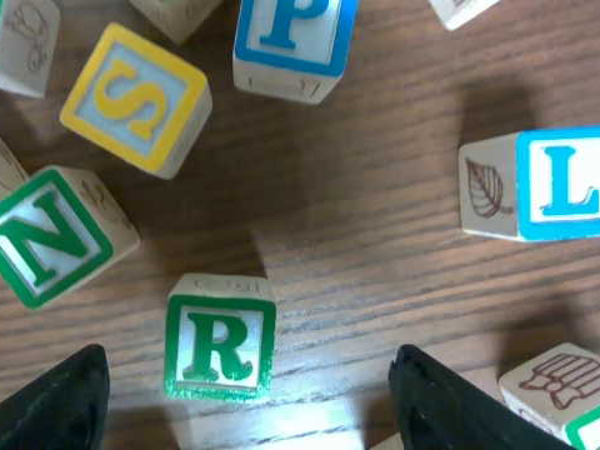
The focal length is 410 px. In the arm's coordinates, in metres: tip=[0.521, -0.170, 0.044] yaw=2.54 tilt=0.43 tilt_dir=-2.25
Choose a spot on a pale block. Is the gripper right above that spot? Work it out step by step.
Pale block: pixel (291, 38)
Spot straight below the gripper: (241, 348)
Offset right in the picture ≈ 0.012 m
Offset up in the picture ≈ 0.082 m
Picture right, in the arm's axes = (cos(yaw), sin(yaw)) = (cos(2.54), sin(2.54)) = (-0.824, 0.566)
Picture up, in the arm's axes = (-sin(yaw), cos(yaw)) = (-0.566, -0.824)
Move = offset right * picture right + offset up * picture up = 0.012 * (-0.824, 0.566) + 0.082 * (-0.566, -0.824) = (-0.056, -0.061) m
Target = tip + move = (0.521, -0.170) + (-0.056, -0.061) = (0.465, -0.231) m
Distance to move = sqrt((-0.056)^2 + (-0.061)^2) = 0.083 m
Lined up (within 0.02 m)? 0.083 >= 0.02, so no
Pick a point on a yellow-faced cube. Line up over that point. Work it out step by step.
Yellow-faced cube: pixel (139, 104)
Spot straight below the gripper: (241, 348)
Offset right in the picture ≈ -0.028 m
Offset up in the picture ≈ 0.065 m
Picture right, in the arm's axes = (cos(yaw), sin(yaw)) = (cos(2.54), sin(2.54)) = (-0.824, 0.566)
Picture up, in the arm's axes = (-sin(yaw), cos(yaw)) = (-0.566, -0.824)
Move = offset right * picture right + offset up * picture up = -0.028 * (-0.824, 0.566) + 0.065 * (-0.566, -0.824) = (-0.014, -0.069) m
Target = tip + move = (0.521, -0.170) + (-0.014, -0.069) = (0.507, -0.239) m
Distance to move = sqrt((-0.014)^2 + (-0.069)^2) = 0.070 m
Lined up before the move (within 0.02 m)? 0.070 >= 0.02, so no
